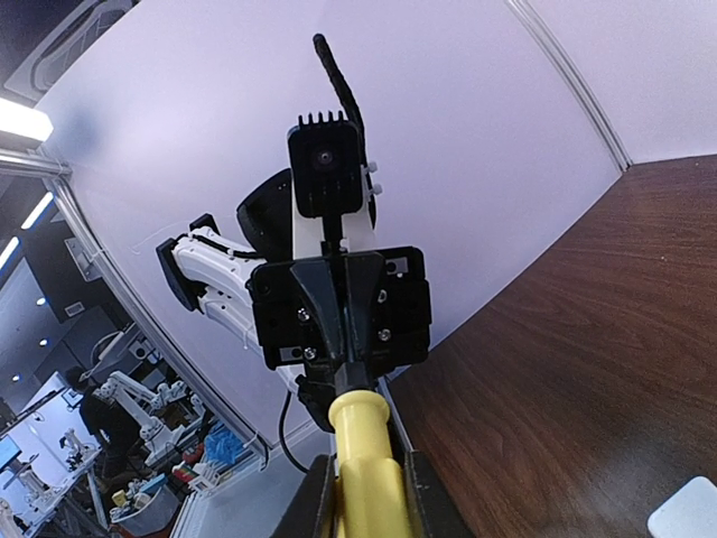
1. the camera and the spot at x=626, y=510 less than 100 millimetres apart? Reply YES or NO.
NO
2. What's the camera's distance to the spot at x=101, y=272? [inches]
The camera is 24.1 inches from the spot at x=101, y=272.
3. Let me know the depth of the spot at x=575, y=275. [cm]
I'd estimate 52.8 centimetres.
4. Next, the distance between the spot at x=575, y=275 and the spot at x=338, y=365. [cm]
Somewhere around 52.1 centimetres.
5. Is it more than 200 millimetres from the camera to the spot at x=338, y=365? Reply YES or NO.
NO
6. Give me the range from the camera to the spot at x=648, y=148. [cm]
The depth is 63.2 centimetres.
